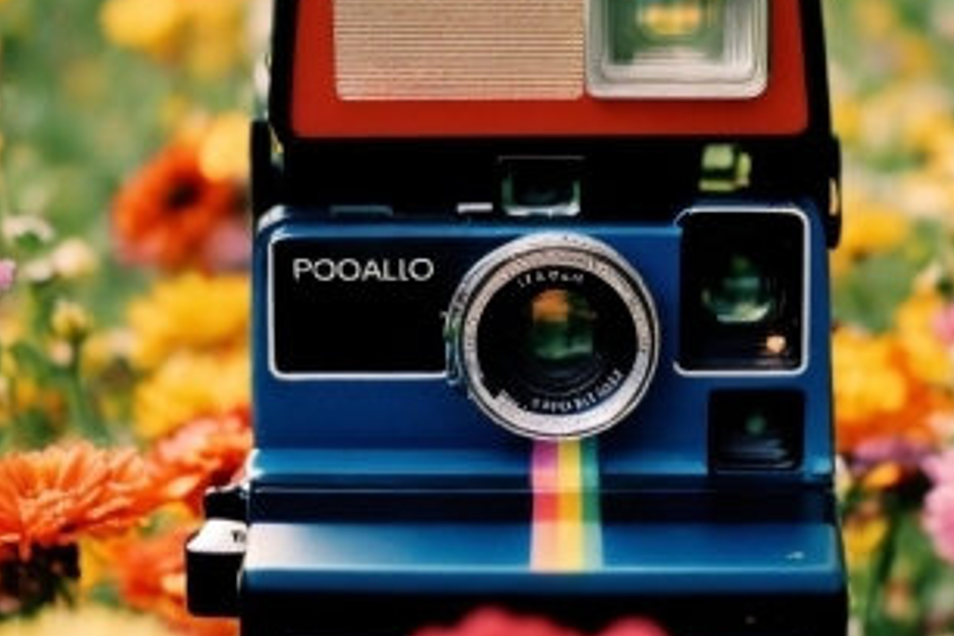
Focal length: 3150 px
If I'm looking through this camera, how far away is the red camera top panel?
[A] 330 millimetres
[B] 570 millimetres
B
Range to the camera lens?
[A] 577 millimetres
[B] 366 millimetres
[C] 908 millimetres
A
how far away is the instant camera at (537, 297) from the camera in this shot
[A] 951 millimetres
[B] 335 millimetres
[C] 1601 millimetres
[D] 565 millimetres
D
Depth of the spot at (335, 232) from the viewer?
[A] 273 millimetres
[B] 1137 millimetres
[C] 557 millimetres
C
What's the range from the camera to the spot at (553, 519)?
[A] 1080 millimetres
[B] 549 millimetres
B
